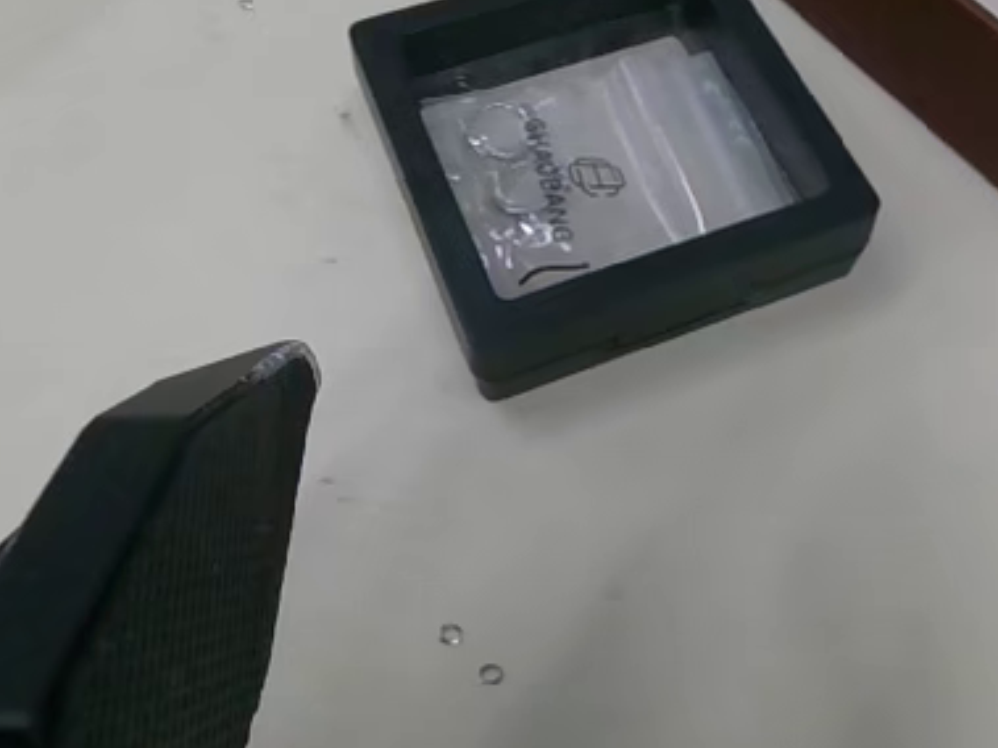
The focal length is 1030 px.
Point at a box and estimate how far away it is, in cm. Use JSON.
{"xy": [556, 285], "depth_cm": 15.2}
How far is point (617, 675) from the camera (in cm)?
13.6
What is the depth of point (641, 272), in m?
0.153
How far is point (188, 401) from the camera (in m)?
0.079
